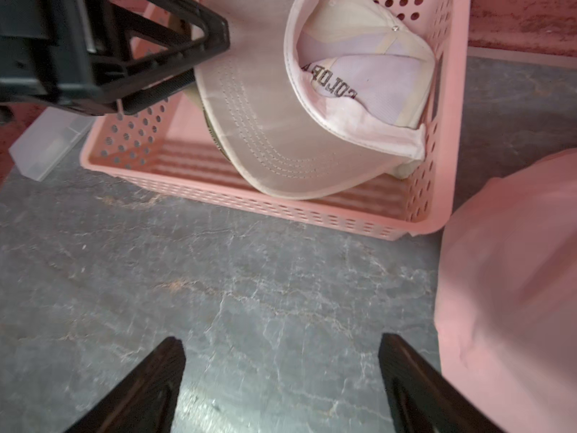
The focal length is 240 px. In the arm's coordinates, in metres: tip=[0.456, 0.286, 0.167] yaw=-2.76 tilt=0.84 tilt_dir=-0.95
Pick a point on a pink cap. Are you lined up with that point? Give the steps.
Pink cap: at (535, 280)
Going straight down, the gripper lands at: (319, 324)
Gap right in the image ~ 0.128 m
Gap up in the image ~ 0.028 m
Image right, in the arm's axes = (cos(yaw), sin(yaw)) = (cos(-2.76), sin(-2.76)) = (-0.928, -0.372)
Image up, in the arm's axes = (-sin(yaw), cos(yaw)) = (0.372, -0.928)
Move = gap right * image right + gap up * image up = 0.128 * (-0.928, -0.372) + 0.028 * (0.372, -0.928) = (-0.108, -0.074) m
Goal = tip + move = (0.456, 0.286) + (-0.108, -0.074) = (0.348, 0.212) m
Distance to move = sqrt((-0.108)**2 + (-0.074)**2) = 0.131 m
Lined up (within 0.02 m)? 0.131 >= 0.02, so no
